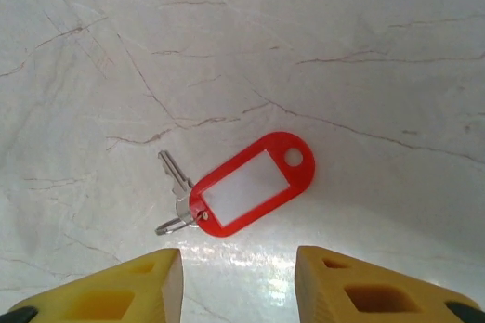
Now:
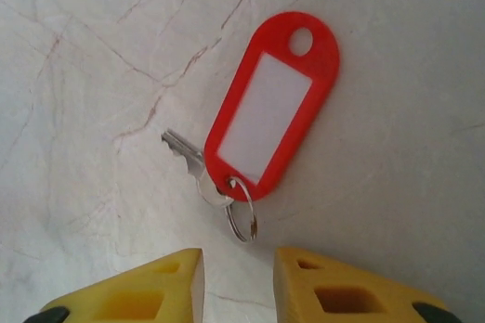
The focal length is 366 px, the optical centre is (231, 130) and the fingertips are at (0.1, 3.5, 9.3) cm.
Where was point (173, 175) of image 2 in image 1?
[156, 188]
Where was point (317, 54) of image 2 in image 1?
[300, 171]
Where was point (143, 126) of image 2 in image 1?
[143, 142]
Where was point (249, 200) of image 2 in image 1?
[211, 233]
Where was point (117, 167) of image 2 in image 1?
[102, 159]
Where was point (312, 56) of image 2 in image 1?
[296, 170]
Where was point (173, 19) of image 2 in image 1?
[205, 82]
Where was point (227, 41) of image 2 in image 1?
[243, 123]
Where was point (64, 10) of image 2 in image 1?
[99, 8]
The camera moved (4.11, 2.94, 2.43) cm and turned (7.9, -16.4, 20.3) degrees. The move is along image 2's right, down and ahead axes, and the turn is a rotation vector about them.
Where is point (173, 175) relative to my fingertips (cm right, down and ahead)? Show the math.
In image 1: (156, 188)
Lens distortion: small
Without the rotation = (156, 188) rotated by (-7.9, 16.4, -20.3) degrees = (294, 244)
Parallax in x = 294 - 173 = 121 px
Pixels from centre = 294 - 231 = 63 px
Depth = (focal length · move right - pixels from centre · move ahead) / parallax = (366 · 4.11 - 63 · 2.43) / 121 = (1504.26 - 153.09) / 121 = 1351.17 / 121 = 11.2 cm
Right of the camera = (x - centre x) · depth / focal length = (173 - 231) · 11.2 / 366 = -1.8 cm
Down from the camera = (y - centre y) · depth / focal length = (175 - 130) · 11.2 / 366 = 1.4 cm
Offset = (right, down, depth) - fingertips = (-1.8, 1.4, 11.2) - (0.1, 3.5, 9.3) = (-1.9, -2.1, 1.9) cm
Would closing now pinch that exact spot? no
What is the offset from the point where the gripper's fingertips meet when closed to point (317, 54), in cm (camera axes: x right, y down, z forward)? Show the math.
In image 1: (300, 171)
Lens distortion: small
Without the rotation = (300, 171) rotated by (-7.9, 16.4, -20.3) degrees = (440, 179)
Parallax in y = 179 - 54 = 125 px
Pixels from centre = 179 - 130 = 49 px
Depth = (focal length · move down - pixels from centre · move ahead) / parallax = (366 · 2.94 - 49 · 2.43) / 125 = (1076.04 - 119.07) / 125 = 956.97 / 125 = 7.7 cm
Right of the camera = (x - centre x) · depth / focal length = (317 - 231) · 7.7 / 366 = 1.8 cm
Down from the camera = (y - centre y) · depth / focal length = (54 - 130) · 7.7 / 366 = -1.6 cm
Offset = (right, down, depth) - fingertips = (1.8, -1.6, 7.7) - (0.1, 3.5, 9.3) = (1.7, -5.1, -1.6) cm
Would closing now pinch that exact spot? no
